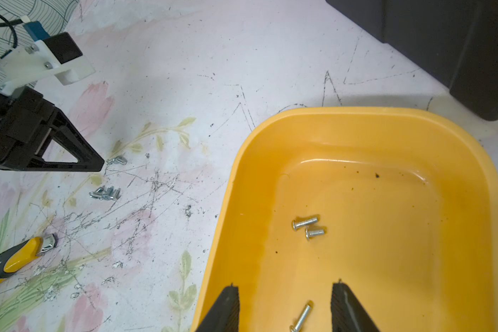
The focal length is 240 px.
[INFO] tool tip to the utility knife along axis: 183 millimetres
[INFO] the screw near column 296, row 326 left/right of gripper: right
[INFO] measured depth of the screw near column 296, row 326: 189 millimetres
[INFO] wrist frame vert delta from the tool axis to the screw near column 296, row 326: down: 105 millimetres
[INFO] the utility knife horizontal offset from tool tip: left: 360 millimetres
